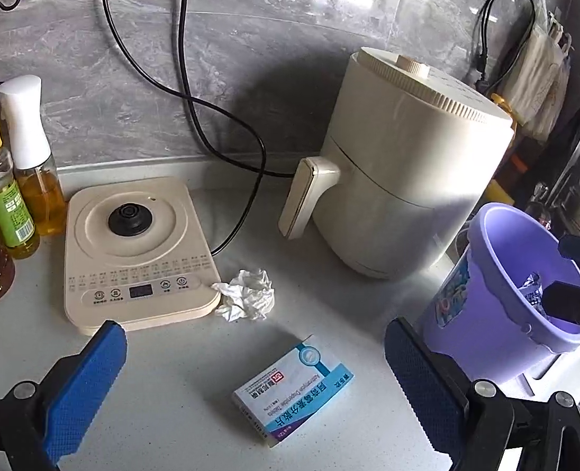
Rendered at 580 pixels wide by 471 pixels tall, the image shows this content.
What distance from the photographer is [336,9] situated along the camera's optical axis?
0.359m

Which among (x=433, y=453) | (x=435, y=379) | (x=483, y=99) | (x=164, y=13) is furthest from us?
(x=483, y=99)

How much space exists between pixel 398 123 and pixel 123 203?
0.339 m

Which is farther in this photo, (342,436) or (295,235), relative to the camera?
(295,235)

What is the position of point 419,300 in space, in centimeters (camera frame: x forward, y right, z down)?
(41.7, 18.0, 8.9)

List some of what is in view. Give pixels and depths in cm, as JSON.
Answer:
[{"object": "flat induction cooker", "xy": [135, 253], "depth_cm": 33.1}, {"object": "crumpled white tissue", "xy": [246, 295], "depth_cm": 34.1}, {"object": "cream air fryer", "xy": [408, 168], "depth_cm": 30.9}, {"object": "purple bucket", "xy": [482, 316], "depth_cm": 26.7}]

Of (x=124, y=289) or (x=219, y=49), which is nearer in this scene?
(x=124, y=289)

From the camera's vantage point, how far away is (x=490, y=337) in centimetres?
26.0

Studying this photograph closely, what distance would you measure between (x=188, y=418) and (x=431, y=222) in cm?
32.5

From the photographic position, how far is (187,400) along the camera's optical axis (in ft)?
0.853

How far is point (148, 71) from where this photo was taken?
333mm

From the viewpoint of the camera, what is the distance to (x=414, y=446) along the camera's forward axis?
26.9cm

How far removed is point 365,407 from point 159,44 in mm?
464

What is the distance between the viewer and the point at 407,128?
0.956ft

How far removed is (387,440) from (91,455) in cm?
27.8

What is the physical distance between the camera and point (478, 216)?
0.970ft

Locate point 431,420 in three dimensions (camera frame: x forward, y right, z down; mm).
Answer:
(75, 41, 52)

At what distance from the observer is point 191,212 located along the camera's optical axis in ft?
1.303
